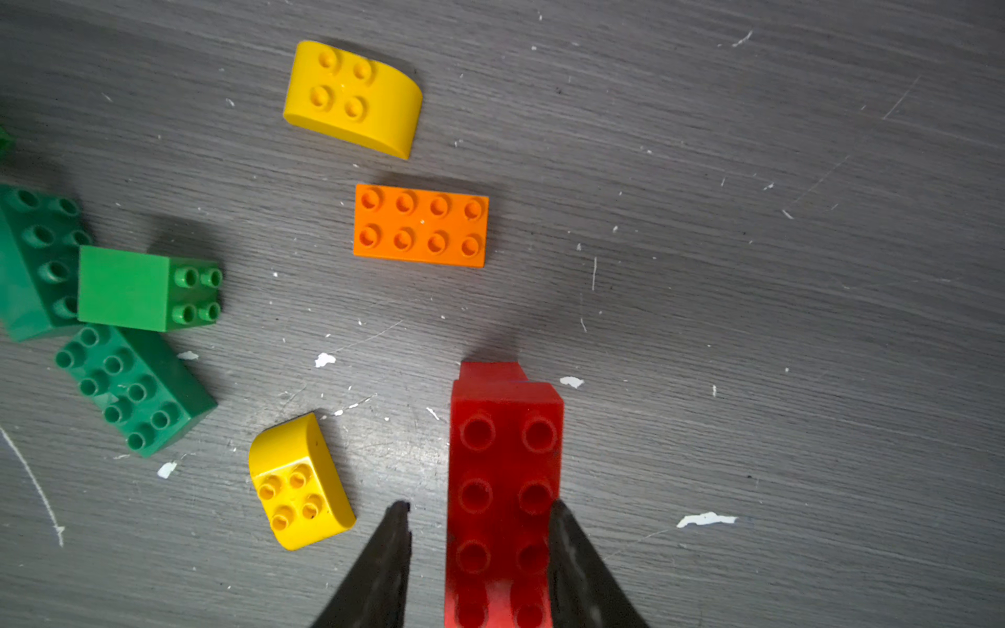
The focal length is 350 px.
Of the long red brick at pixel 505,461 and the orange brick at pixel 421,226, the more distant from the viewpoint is the orange brick.
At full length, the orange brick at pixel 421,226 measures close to 61 mm.
